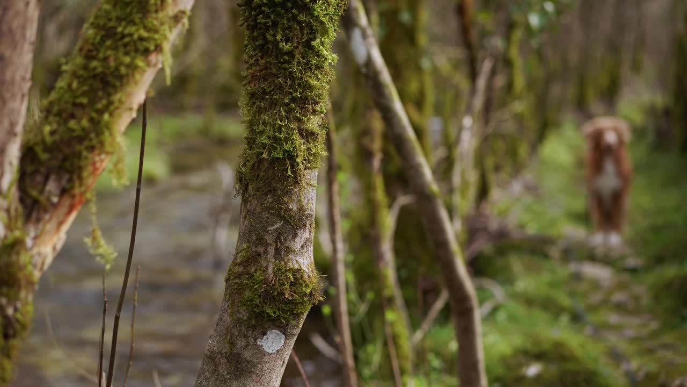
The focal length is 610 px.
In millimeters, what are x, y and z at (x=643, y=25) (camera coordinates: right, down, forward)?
(12930, -7235, 26109)

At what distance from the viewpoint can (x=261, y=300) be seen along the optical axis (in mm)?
1564

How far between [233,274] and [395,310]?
2.76 metres

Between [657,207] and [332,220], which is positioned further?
[657,207]

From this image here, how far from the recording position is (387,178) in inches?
237

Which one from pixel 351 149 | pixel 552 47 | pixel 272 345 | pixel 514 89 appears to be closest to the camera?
pixel 272 345

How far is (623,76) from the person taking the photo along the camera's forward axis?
2503 centimetres

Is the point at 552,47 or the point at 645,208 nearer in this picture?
the point at 645,208

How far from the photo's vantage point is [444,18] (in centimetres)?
1734

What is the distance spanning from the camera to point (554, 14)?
12.6ft

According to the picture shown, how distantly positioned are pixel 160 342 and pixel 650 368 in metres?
4.88

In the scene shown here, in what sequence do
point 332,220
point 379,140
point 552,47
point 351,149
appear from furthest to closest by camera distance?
point 552,47
point 351,149
point 379,140
point 332,220

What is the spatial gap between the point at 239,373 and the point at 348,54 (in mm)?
5118

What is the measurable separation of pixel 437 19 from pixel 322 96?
61.1 ft

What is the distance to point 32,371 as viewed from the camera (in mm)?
5965

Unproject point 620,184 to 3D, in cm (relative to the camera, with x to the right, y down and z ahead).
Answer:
(402, -13, 880)

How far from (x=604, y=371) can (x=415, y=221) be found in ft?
7.35

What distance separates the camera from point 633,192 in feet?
39.1

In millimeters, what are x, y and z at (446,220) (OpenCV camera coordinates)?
(524, 135, 3072)

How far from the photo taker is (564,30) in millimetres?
21594

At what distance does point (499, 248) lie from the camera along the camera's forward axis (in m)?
8.11

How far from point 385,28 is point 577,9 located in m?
17.7

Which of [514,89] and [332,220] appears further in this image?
[514,89]
